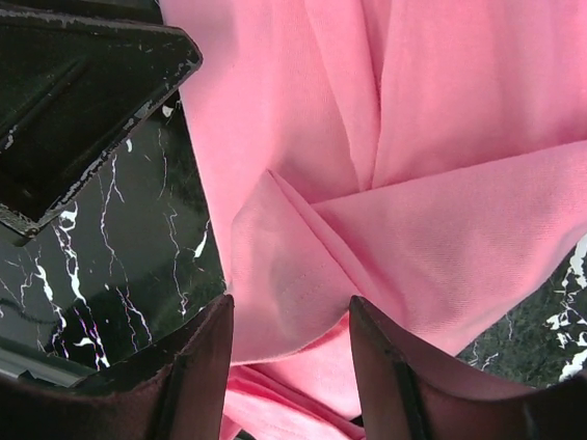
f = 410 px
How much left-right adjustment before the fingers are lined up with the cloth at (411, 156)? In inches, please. right by 2 in
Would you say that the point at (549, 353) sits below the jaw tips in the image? yes
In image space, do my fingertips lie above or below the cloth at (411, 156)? below
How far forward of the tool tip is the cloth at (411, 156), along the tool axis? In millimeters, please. 47 mm
